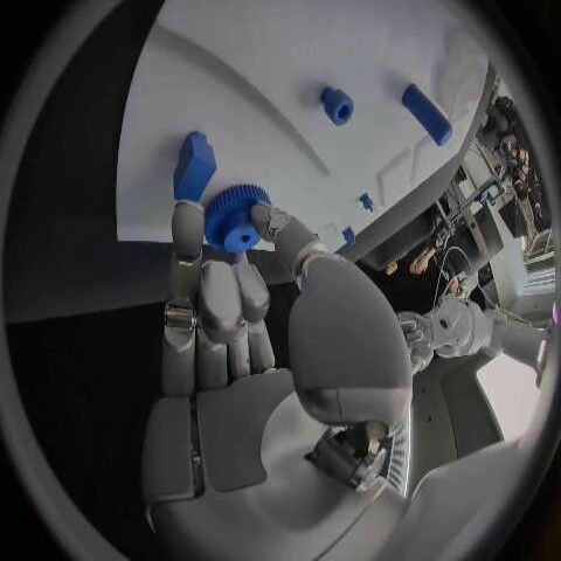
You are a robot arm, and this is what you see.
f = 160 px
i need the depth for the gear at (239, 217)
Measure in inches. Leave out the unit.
4.6

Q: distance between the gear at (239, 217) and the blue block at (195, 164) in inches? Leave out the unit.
2.6

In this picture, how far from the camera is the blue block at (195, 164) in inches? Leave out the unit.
2.0

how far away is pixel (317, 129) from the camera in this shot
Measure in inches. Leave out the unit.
2.9

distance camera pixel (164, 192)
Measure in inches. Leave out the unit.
3.0

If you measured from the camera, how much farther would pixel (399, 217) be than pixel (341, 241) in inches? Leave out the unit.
3.0

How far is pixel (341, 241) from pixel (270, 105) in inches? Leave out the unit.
11.5

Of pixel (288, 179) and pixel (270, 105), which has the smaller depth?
pixel (270, 105)

